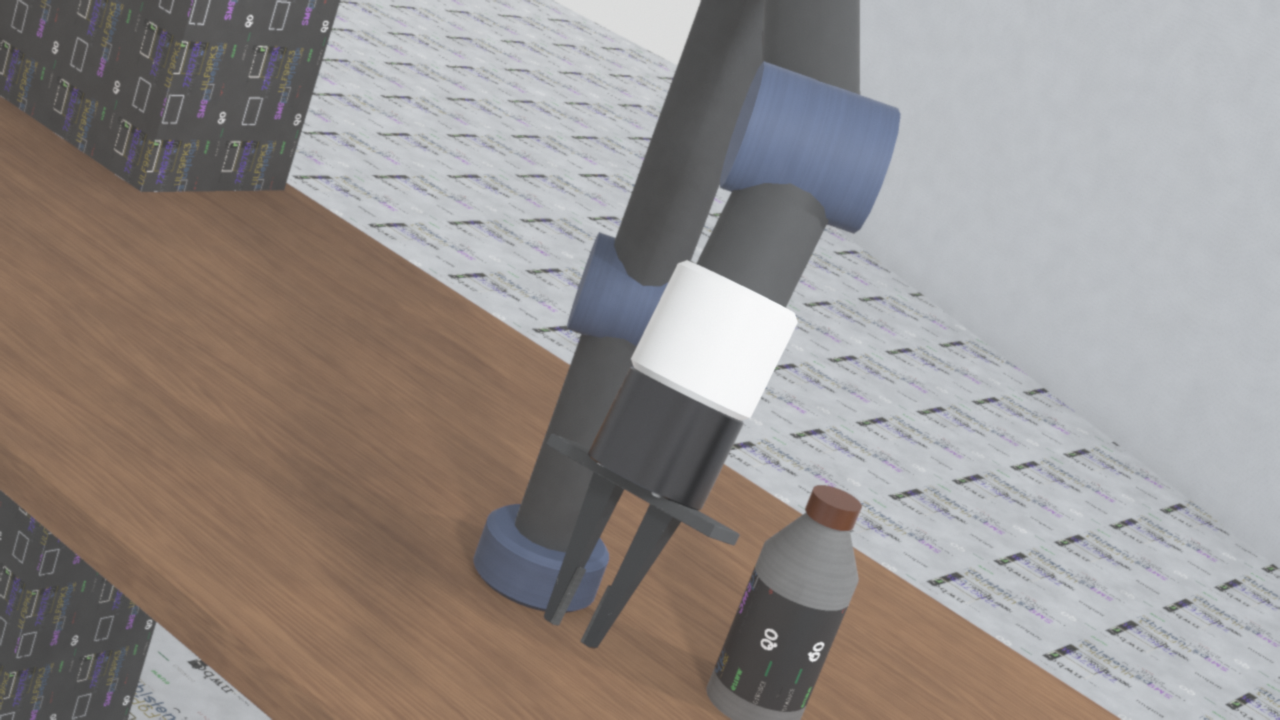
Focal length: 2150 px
Tell me the distance from the camera to the bottle at <789, 613>. I need it in cm.
Answer: 122
What's the camera depth reading for the surface at <786, 662>? I need it in cm.
Answer: 123
What's the camera depth reading for the surface at <587, 423>? I need it in cm.
Answer: 126
Which is further into the scene, the surface at <581, 496> or the surface at <176, 65>?
Answer: surface at <176, 65>
Does the surface at <288, 217> or the surface at <830, 40> sit farther from the camera?
Answer: surface at <288, 217>
How far is it from the bottle at <789, 613> over to the surface at <581, 496>? I need it in cm.
Answer: 15
